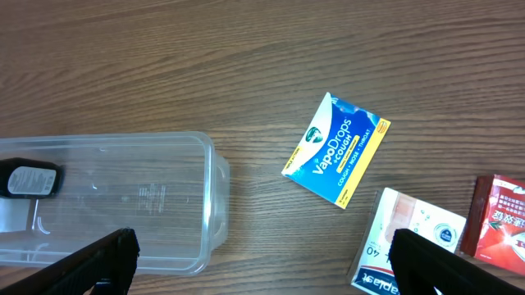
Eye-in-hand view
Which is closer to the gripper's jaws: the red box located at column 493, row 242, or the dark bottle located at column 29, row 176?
red box
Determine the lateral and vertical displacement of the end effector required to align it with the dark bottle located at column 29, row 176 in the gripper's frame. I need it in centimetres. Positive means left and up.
30.4, -10.9
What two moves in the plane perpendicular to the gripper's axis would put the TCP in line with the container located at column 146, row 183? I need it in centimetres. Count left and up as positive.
15.9, -12.9
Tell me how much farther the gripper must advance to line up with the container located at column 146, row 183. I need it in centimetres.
23.9
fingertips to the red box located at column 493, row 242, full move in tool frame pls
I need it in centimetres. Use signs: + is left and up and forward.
-22.8, -12.2, 12.6
